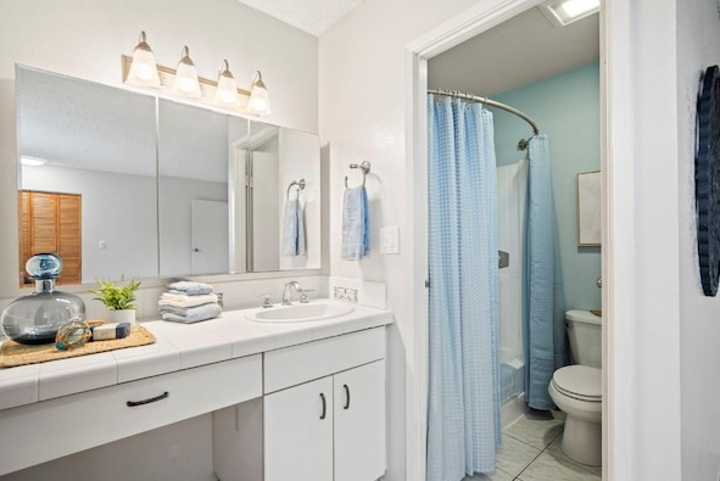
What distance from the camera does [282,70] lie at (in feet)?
6.62

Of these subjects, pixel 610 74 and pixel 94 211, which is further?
pixel 94 211

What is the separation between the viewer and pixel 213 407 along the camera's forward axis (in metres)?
1.17

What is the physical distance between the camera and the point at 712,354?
5.34 feet

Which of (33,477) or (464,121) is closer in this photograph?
(33,477)

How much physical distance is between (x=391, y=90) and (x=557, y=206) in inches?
68.2

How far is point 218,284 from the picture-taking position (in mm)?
1757

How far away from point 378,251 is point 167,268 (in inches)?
38.9

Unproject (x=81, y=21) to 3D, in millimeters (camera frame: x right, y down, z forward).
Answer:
(-1136, -892, 1417)

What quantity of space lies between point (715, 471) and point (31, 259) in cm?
305

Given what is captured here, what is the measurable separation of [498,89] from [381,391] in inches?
98.7

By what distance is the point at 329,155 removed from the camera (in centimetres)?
209

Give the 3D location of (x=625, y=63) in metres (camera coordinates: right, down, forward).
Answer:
(0.78, -0.52, 1.05)

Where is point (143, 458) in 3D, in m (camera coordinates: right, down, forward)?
(-0.94, 0.94, 1.49)

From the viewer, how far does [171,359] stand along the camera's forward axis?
1068mm

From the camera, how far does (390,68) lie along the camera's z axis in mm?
1710

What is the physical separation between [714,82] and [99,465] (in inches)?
110

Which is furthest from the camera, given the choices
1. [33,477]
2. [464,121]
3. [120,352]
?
[464,121]

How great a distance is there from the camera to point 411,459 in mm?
1590

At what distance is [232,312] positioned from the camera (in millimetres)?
1697

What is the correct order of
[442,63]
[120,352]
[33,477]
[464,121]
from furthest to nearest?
[442,63], [464,121], [33,477], [120,352]

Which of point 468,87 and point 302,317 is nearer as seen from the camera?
point 302,317

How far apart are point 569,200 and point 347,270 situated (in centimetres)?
183
